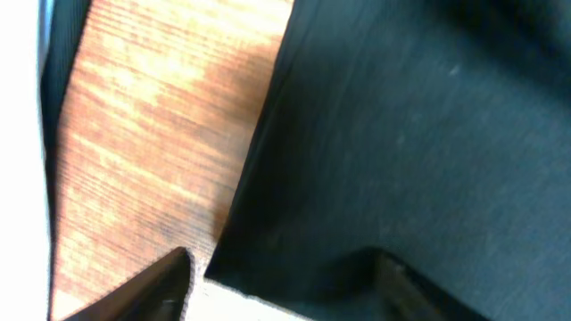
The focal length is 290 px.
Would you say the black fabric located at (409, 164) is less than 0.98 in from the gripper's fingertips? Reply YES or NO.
NO.

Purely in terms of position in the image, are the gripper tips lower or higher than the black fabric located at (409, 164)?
Lower.

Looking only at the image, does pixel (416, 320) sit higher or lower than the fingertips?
Lower.

